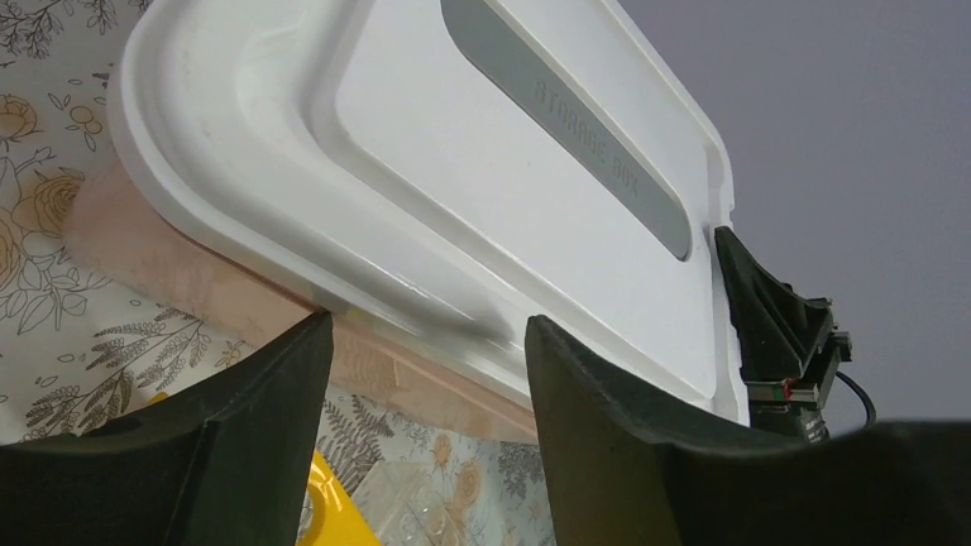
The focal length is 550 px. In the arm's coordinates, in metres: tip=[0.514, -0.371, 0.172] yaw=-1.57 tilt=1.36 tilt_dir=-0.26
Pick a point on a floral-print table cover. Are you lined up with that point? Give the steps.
Floral-print table cover: at (42, 350)
Going straight down, the gripper lands at: (430, 323)
Error right in the image ≈ -0.048 m
Error up in the image ≈ 0.004 m
Image right, in the arm's axes = (cos(yaw), sin(yaw)) = (cos(-1.57), sin(-1.57)) = (0.001, -1.000)
Image up, in the arm's axes = (-sin(yaw), cos(yaw)) = (1.000, 0.001)
Move = error right * image right + error up * image up = -0.048 * (0.001, -1.000) + 0.004 * (1.000, 0.001) = (0.004, 0.048) m
Goal = tip + move = (0.514, -0.371) + (0.004, 0.048) = (0.518, -0.323) m
Length of the move = sqrt(0.004^2 + 0.048^2) = 0.048 m
Lined up (within 0.02 m)? 0.048 >= 0.02, so no
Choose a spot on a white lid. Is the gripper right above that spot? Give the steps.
White lid: at (343, 157)
Going straight down, the gripper lands at: (430, 323)
Error right in the image ≈ -0.035 m
Error up in the image ≈ 0.036 m
Image right, in the arm's axes = (cos(yaw), sin(yaw)) = (cos(-1.57), sin(-1.57)) = (0.001, -1.000)
Image up, in the arm's axes = (-sin(yaw), cos(yaw)) = (1.000, 0.001)
Move = error right * image right + error up * image up = -0.035 * (0.001, -1.000) + 0.036 * (1.000, 0.001) = (0.036, 0.035) m
Goal = tip + move = (0.514, -0.371) + (0.036, 0.035) = (0.550, -0.336) m
Length of the move = sqrt(0.036^2 + 0.035^2) = 0.050 m
Lined up (within 0.02 m)? 0.050 >= 0.02, so no
